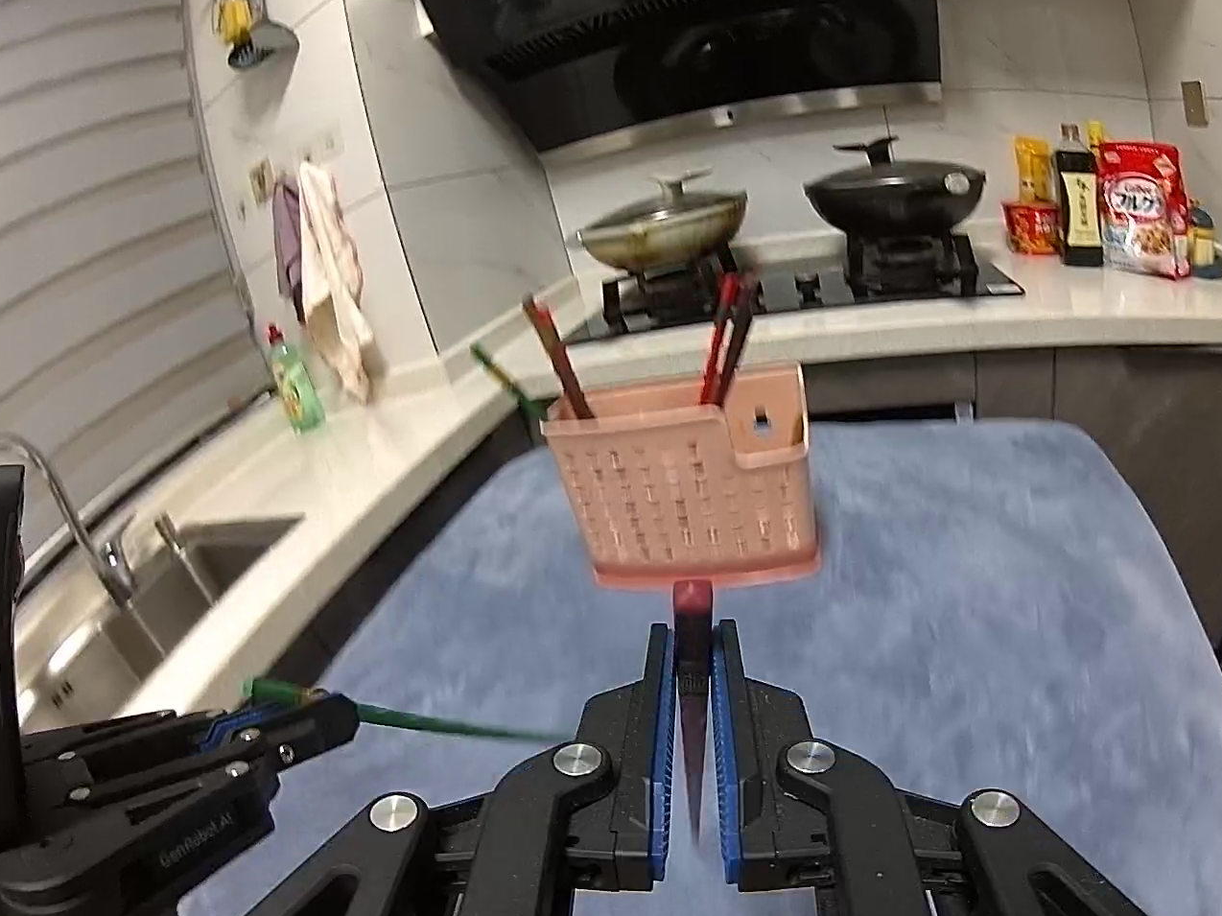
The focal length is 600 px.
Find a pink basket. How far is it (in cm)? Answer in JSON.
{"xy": [678, 490], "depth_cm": 41.8}
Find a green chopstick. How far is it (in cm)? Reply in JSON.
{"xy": [262, 690], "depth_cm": 15.9}
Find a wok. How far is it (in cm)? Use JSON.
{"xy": [651, 235], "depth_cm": 90.6}
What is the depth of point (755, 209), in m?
1.214
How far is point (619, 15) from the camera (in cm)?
81.0
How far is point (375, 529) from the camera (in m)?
0.594
